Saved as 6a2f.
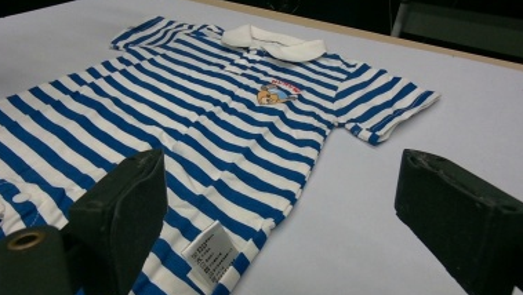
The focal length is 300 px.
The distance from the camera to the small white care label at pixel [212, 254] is 15.2 cm.
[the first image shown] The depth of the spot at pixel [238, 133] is 24.8 cm.
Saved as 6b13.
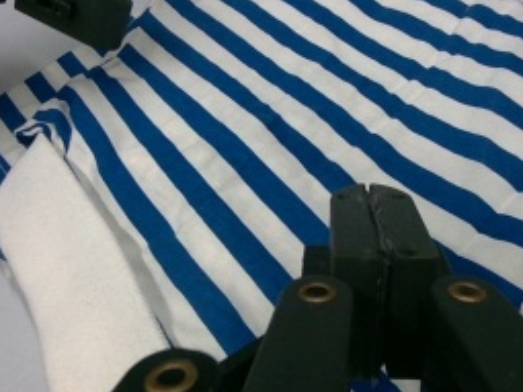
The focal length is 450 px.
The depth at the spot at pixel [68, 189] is 17.5 cm.
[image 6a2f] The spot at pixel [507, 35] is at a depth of 133.0 cm.
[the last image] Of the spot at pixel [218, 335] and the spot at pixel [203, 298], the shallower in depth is the spot at pixel [218, 335].
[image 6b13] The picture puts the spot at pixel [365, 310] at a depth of 7.5 cm.
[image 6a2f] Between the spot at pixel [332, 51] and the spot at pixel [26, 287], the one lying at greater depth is the spot at pixel [332, 51].
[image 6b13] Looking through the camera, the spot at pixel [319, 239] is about 13.6 cm away.
